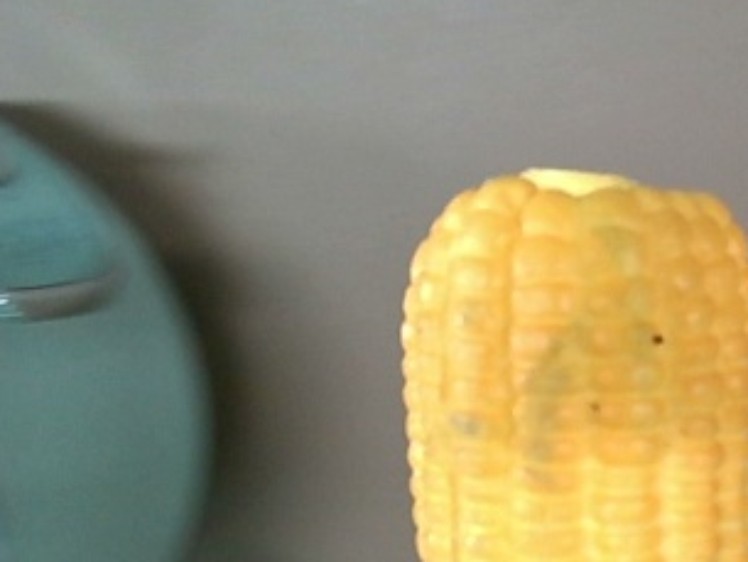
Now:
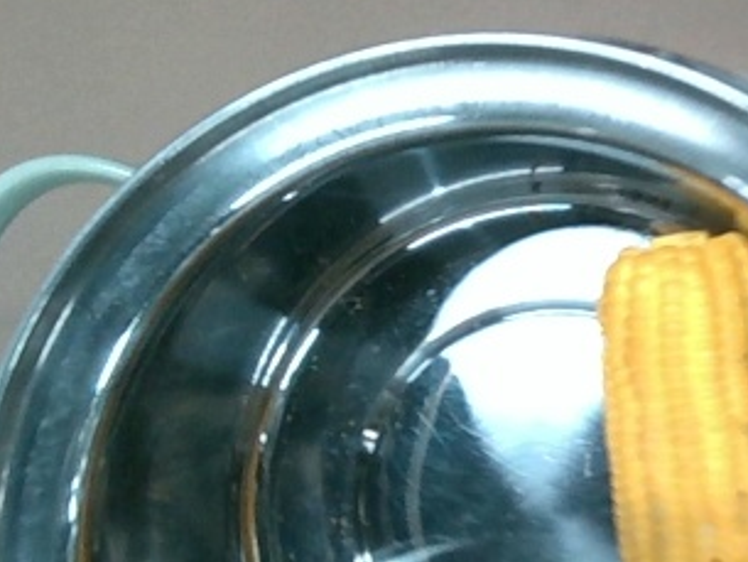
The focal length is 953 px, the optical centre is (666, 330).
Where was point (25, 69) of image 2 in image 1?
out of view
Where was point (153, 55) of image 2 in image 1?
out of view
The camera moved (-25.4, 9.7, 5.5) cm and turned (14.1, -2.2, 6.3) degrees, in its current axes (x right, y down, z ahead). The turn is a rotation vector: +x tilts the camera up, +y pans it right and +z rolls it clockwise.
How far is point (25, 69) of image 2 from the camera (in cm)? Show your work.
Match in image 1: out of view, so can't triangulate
Depth by eye ~ 36.3 cm
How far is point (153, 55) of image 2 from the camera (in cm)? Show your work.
Match in image 1: out of view, so can't triangulate
Depth by eye ~ 35.8 cm
